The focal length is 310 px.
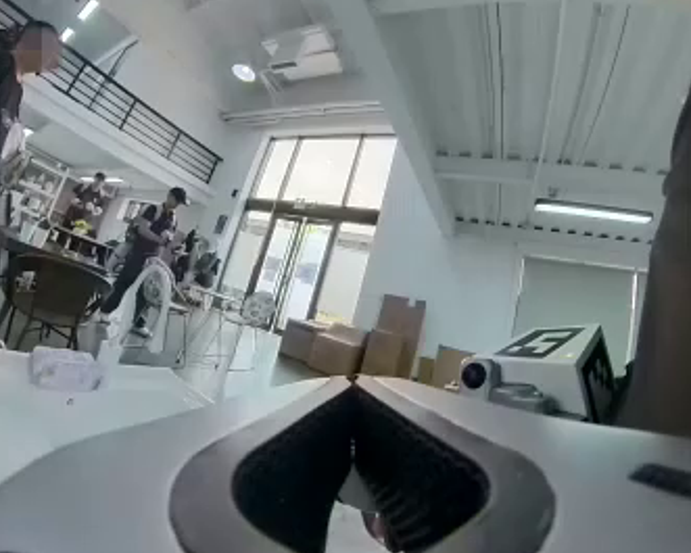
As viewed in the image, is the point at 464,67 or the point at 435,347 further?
the point at 435,347

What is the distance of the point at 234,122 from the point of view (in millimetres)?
6547

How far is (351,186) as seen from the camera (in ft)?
18.912

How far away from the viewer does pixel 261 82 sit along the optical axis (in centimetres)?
601.0

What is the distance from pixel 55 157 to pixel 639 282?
10.185 meters

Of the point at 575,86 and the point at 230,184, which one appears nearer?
the point at 575,86

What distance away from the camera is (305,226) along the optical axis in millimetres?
6060

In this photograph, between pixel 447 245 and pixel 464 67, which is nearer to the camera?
pixel 464 67

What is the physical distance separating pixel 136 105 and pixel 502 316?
7.317 m

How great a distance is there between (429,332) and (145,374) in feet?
13.248

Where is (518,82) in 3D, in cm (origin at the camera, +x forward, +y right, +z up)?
(171.0, 118.5, 127.1)

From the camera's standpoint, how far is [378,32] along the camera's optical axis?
1.411 meters

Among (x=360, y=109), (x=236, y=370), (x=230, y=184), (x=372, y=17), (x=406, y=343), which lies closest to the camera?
(x=372, y=17)

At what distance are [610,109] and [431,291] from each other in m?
3.278

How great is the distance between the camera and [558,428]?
0.242ft

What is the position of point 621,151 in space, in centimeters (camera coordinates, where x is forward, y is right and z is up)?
(196.0, 227.7, 93.6)

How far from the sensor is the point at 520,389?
18.1cm

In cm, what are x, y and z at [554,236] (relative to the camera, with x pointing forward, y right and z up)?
(396.0, 294.0, 47.5)

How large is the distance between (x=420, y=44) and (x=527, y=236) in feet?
11.108

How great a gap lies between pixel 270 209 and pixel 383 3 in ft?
17.954

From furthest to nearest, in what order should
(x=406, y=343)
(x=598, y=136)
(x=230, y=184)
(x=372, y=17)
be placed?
1. (x=230, y=184)
2. (x=406, y=343)
3. (x=598, y=136)
4. (x=372, y=17)

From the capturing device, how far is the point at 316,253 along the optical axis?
19.166 feet

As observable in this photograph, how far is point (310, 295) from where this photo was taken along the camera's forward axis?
18.718 feet
